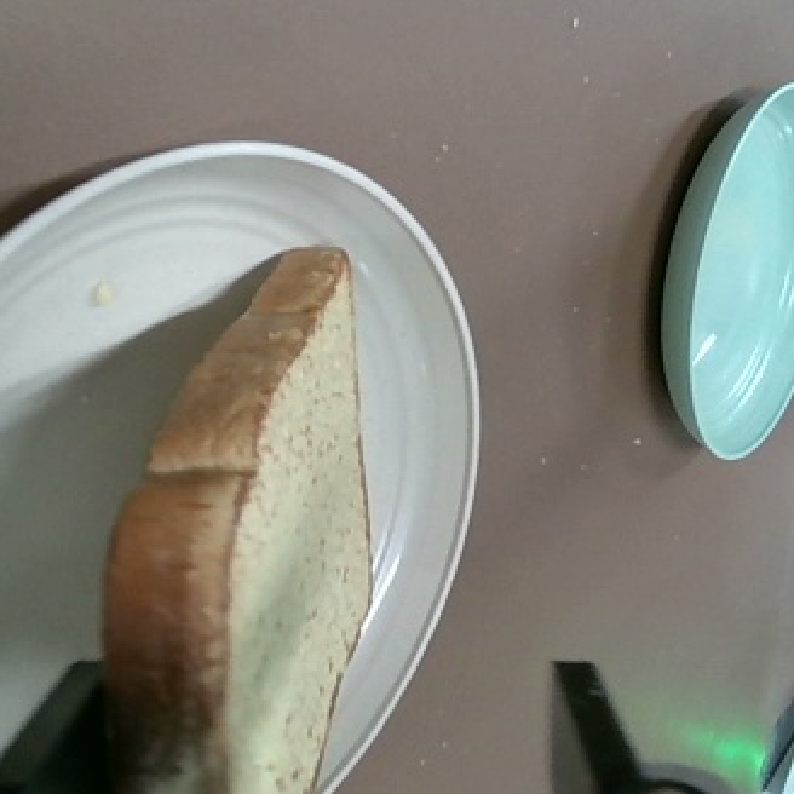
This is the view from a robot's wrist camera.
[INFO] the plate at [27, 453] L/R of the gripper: left
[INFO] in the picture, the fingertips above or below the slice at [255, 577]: below
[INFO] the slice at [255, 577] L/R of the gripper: left
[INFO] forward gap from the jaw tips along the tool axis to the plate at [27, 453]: 2 inches
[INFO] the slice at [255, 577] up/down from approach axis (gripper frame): up by 1 inch
